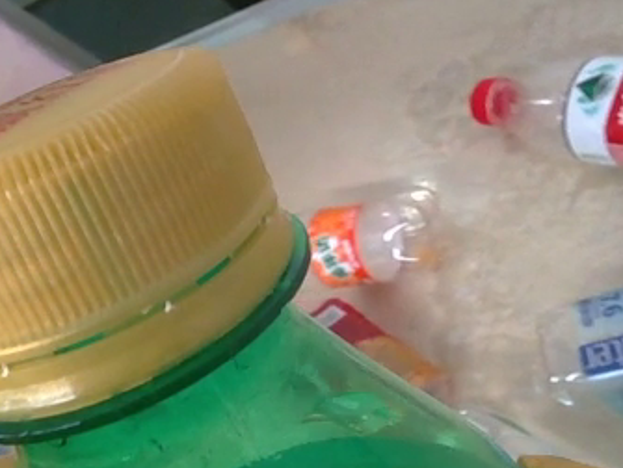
[request] What's the distance from my viewpoint to the surface at 305,216? Report lengths in m. Tell me briefly.
[reply] About 0.603 m.
[request] How far is the surface at 462,262 away from the surface at 529,151? Report lengths in m. Tell me briefly.
[reply] Somewhere around 0.087 m.
[request] distance the surface at 356,103 and the surface at 240,218
Report lengths in m. Tell me briefly.
[reply] Just about 0.565 m.
[request] Need the farther of the surface at 240,218 and the surface at 462,262 from the camera. Answer in a sentence.
[reply] The surface at 462,262 is deeper.
[request] Compute the depth of the surface at 532,199 in camera coordinates. Report lengths in m. Tell me briefly.
[reply] Approximately 0.477 m.
